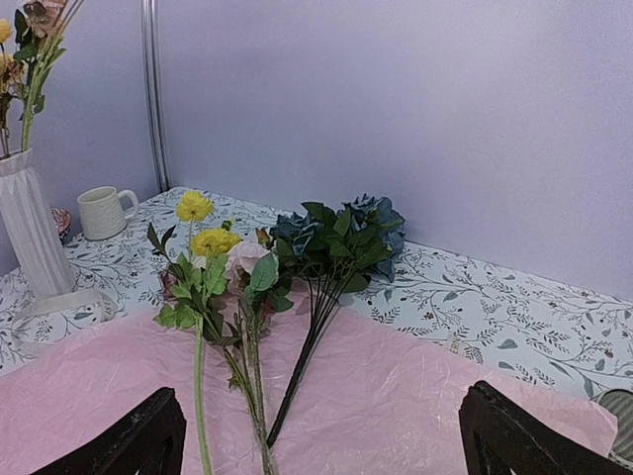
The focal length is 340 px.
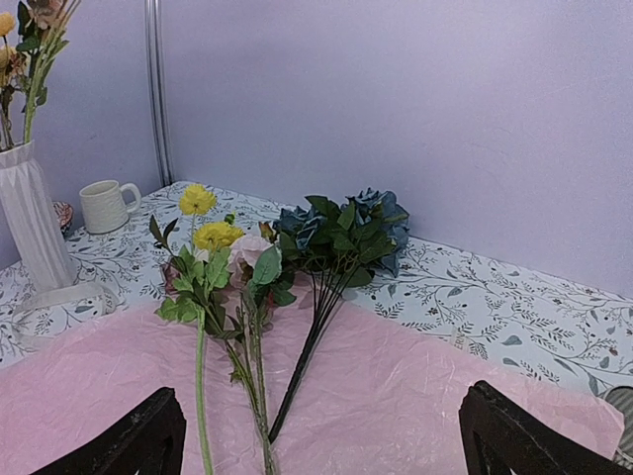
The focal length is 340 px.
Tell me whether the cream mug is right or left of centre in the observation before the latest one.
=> left
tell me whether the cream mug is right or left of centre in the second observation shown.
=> left
